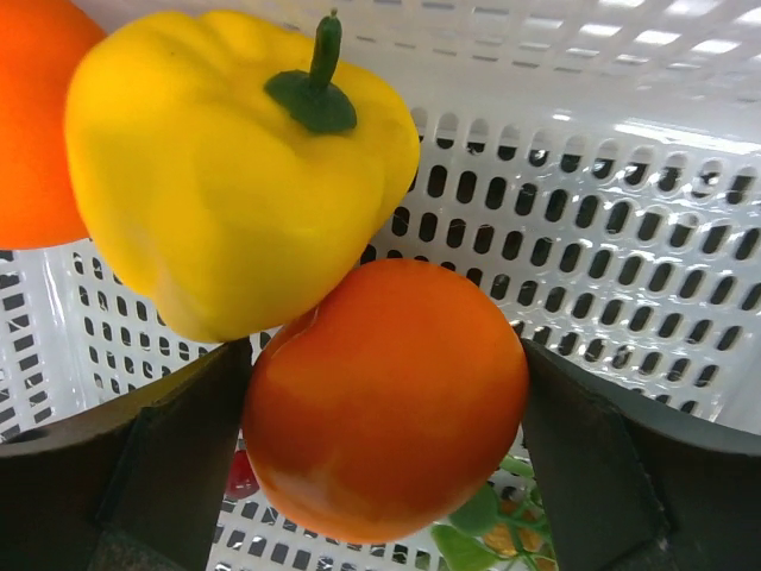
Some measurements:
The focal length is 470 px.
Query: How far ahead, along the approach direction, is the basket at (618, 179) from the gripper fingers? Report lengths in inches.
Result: Around 1.3 inches forward.
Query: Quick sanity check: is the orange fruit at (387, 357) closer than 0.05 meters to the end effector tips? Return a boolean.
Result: true
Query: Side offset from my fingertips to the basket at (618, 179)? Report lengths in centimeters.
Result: That's 7.2 centimeters to the right.
